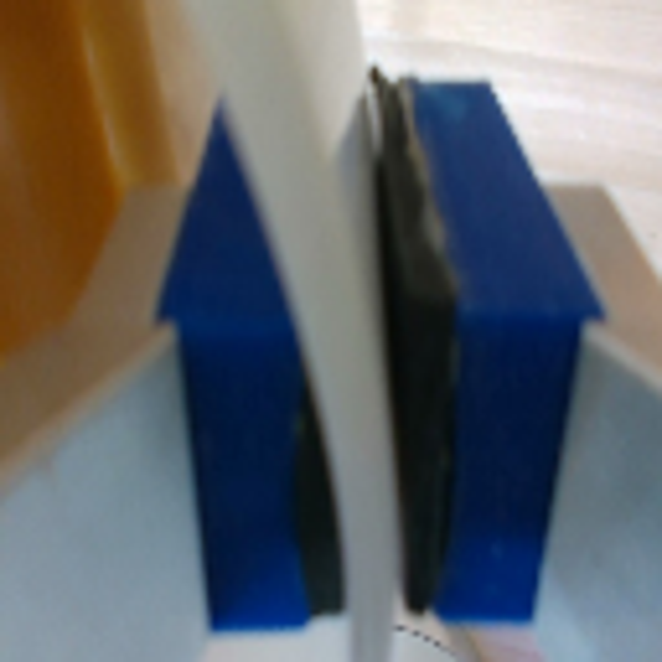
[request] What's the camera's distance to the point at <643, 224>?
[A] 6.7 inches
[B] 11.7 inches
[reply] B
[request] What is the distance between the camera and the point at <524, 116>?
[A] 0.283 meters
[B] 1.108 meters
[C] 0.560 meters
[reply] A
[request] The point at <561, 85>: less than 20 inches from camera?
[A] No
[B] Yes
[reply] B
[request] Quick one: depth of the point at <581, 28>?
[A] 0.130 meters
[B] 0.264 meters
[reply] B
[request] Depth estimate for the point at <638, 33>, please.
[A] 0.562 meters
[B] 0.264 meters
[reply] B
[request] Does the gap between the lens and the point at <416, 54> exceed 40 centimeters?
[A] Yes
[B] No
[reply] B
